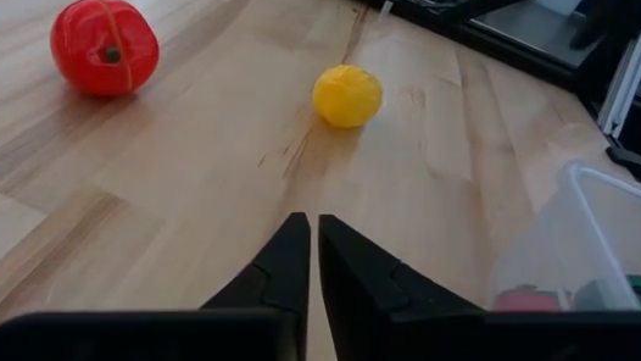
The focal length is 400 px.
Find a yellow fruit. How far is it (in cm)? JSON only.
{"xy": [349, 96], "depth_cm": 28.0}
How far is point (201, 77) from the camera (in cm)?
30.1
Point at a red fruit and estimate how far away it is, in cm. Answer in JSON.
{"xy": [105, 45], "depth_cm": 21.9}
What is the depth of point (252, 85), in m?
0.315
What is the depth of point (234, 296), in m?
0.063
